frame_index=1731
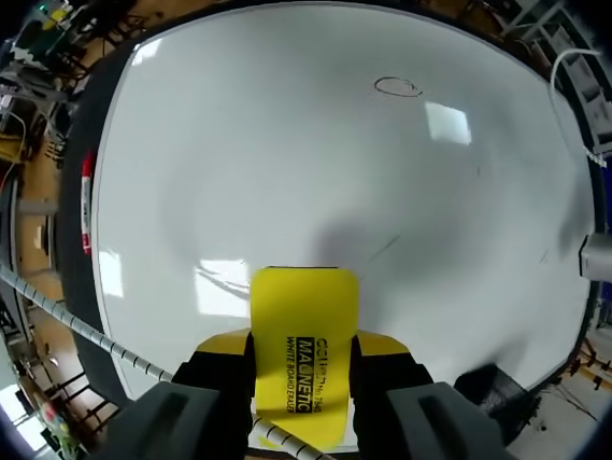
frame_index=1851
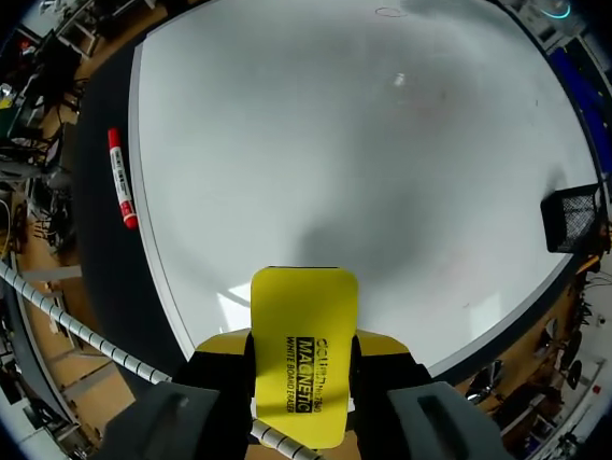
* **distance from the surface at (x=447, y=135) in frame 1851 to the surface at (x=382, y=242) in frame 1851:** 0.130 m
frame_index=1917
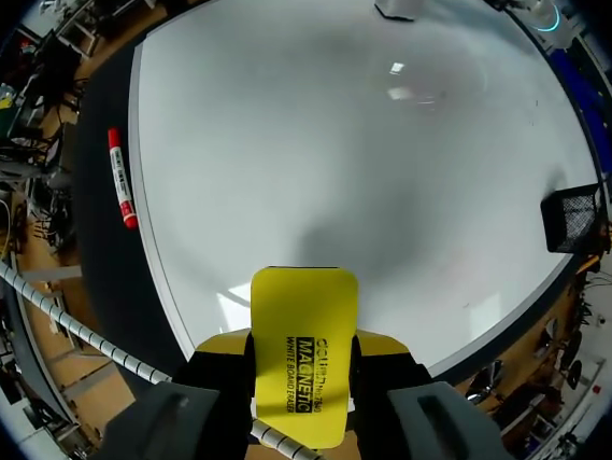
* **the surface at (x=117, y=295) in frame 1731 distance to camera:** 0.193 m
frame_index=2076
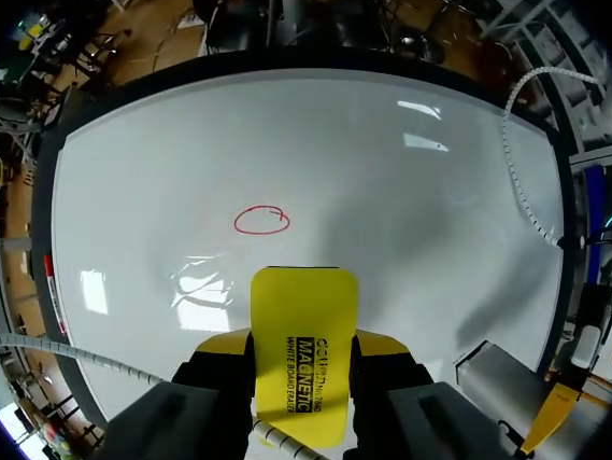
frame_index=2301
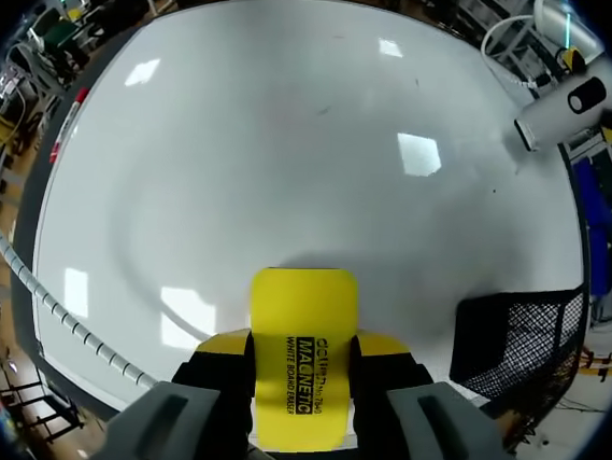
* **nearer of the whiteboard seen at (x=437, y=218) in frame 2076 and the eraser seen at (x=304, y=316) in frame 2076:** the eraser
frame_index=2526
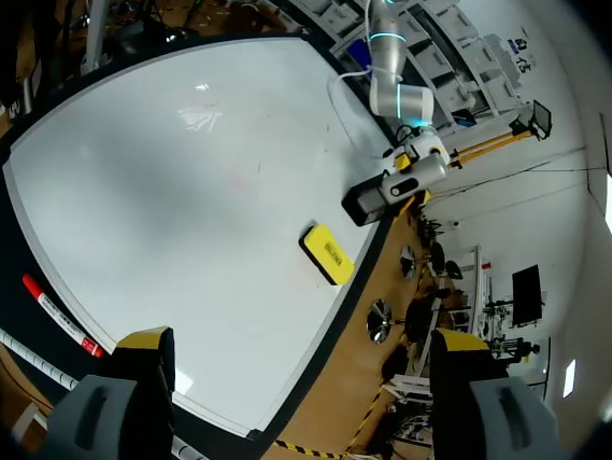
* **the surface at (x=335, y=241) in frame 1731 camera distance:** 0.183 m
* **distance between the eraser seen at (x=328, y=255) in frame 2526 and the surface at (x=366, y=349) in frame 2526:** 1.527 m
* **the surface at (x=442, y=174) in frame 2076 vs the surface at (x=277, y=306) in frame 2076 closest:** the surface at (x=277, y=306) in frame 2076
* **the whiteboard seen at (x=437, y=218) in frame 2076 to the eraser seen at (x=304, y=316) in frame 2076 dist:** 0.179 m
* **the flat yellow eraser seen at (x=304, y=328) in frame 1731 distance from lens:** 0.089 m
